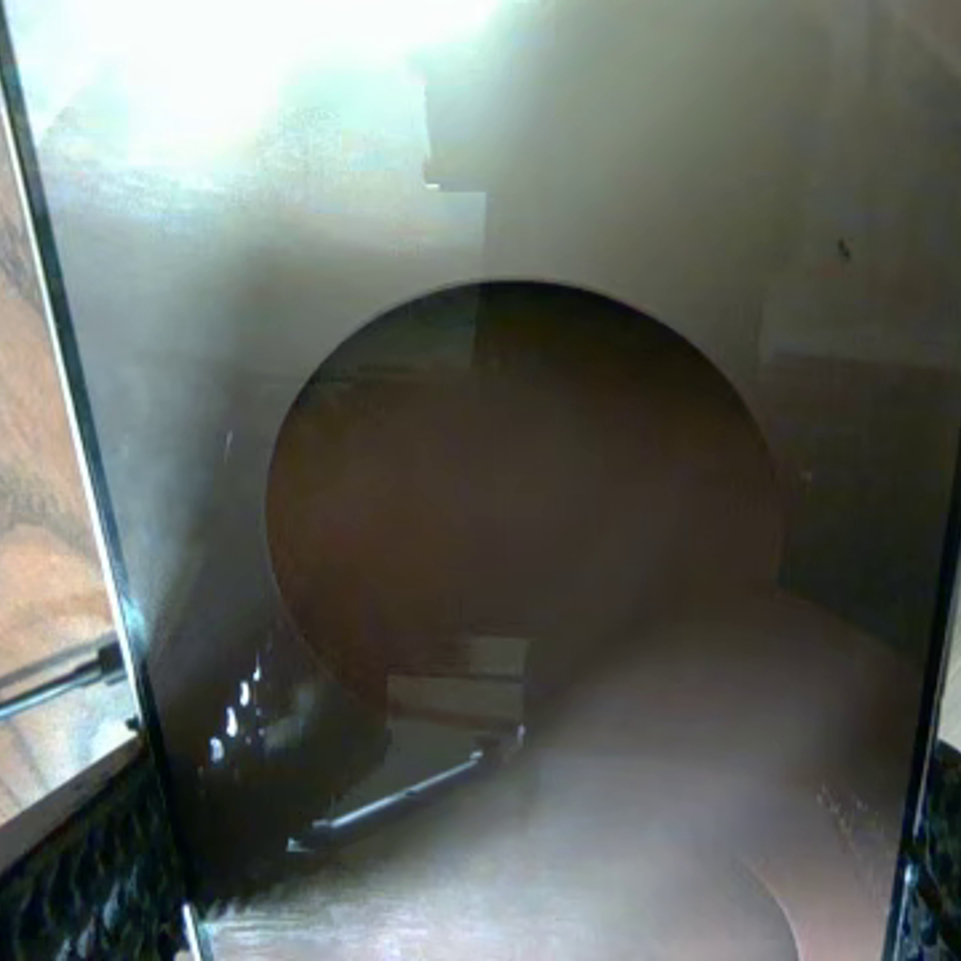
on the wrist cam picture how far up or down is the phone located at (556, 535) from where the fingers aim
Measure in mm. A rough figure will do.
32 millimetres up
